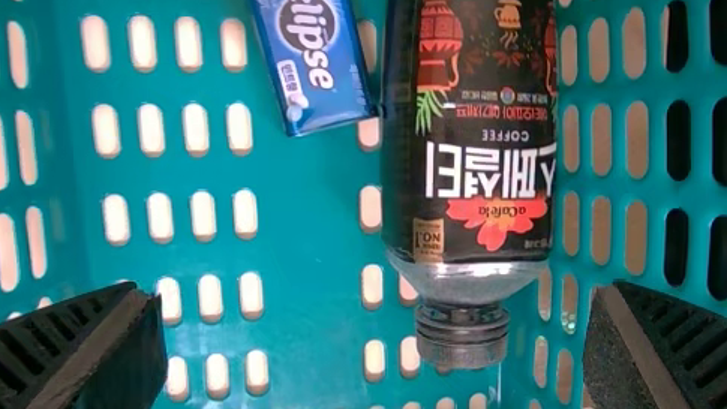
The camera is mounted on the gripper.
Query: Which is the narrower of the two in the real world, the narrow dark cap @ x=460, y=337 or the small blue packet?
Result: narrow dark cap
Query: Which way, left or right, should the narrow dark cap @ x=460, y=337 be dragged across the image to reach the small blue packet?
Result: left
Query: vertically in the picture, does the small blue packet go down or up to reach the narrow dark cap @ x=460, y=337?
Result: down
